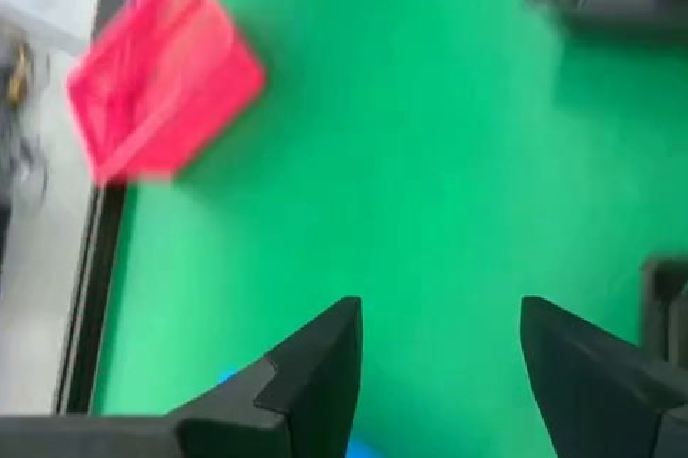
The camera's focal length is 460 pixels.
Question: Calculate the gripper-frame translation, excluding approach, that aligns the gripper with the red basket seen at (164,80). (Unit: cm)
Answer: 22.5 cm left, 4.5 cm up.

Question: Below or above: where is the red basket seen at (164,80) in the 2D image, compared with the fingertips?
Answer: Above.

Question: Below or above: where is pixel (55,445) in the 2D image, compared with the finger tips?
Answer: Below.

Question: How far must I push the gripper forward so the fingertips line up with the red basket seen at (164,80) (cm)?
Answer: 33.9 cm.

